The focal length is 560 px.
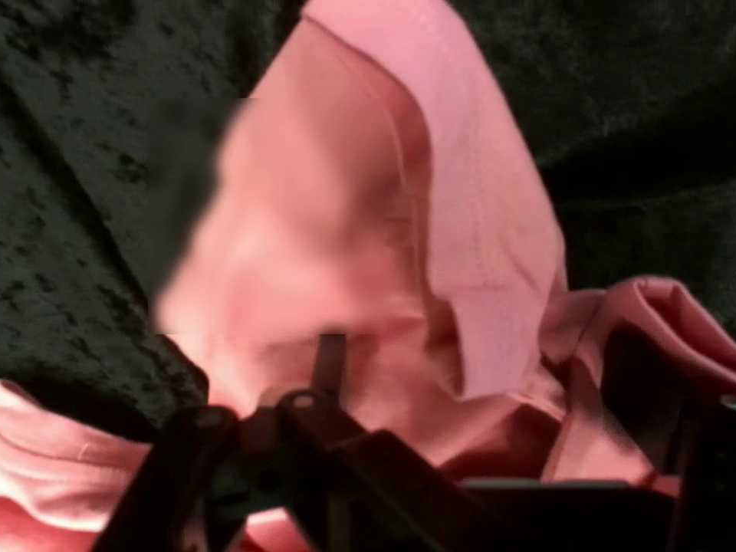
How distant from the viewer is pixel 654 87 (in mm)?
139

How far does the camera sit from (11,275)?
0.602 feet

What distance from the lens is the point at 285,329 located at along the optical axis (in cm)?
16.3

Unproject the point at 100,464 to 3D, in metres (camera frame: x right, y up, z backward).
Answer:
(-0.083, -0.059, -0.175)

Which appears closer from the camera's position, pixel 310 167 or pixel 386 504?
pixel 386 504

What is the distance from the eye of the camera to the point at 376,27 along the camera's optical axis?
0.403 ft

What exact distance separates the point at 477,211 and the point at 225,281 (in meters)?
0.08

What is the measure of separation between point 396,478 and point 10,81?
14.7cm

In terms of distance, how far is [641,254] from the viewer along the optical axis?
0.527ft

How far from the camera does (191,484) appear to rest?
93mm

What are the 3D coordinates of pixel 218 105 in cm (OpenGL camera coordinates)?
(-4.0, 4.6, -15.2)

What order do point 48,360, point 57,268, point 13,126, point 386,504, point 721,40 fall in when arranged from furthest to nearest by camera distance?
1. point 48,360
2. point 57,268
3. point 13,126
4. point 721,40
5. point 386,504

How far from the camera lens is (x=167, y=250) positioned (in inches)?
6.88

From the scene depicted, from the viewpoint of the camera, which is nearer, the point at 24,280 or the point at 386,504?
the point at 386,504

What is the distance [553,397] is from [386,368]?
1.75 inches

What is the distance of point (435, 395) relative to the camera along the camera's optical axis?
0.15 m

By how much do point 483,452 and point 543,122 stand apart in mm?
90
